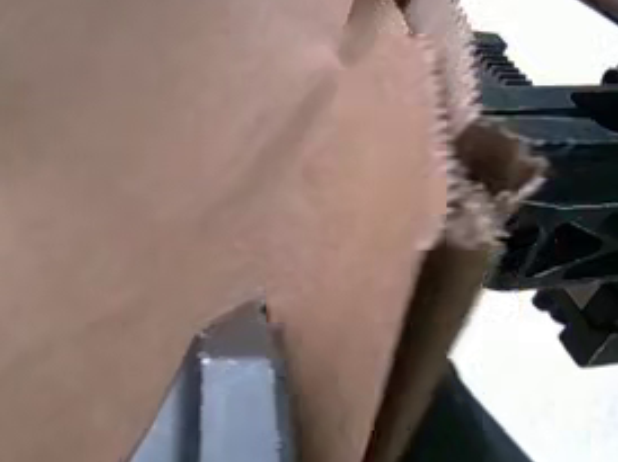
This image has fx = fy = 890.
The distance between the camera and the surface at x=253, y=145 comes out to 10.3cm.
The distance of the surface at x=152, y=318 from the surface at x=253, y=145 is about 2.4cm.
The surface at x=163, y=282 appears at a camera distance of 10.6cm.
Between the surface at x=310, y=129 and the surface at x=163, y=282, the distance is 2.6cm.
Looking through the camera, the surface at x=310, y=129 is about 9.8cm away.
